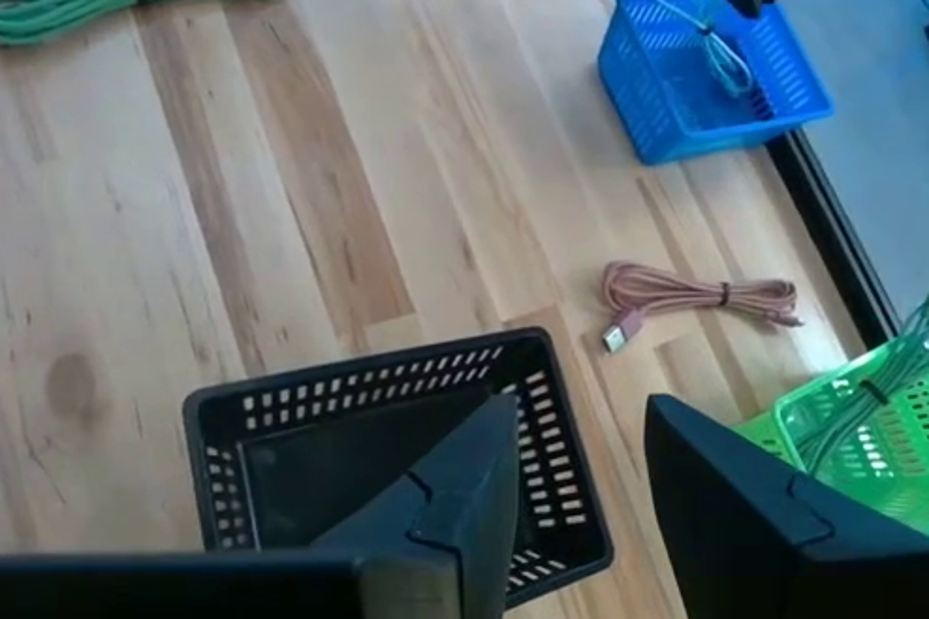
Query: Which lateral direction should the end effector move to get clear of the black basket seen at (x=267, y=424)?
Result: right
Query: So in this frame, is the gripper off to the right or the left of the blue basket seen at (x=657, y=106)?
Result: left
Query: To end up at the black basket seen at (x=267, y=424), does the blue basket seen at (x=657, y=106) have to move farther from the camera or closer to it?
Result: closer
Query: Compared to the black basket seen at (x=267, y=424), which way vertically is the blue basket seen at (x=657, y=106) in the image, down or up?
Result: up
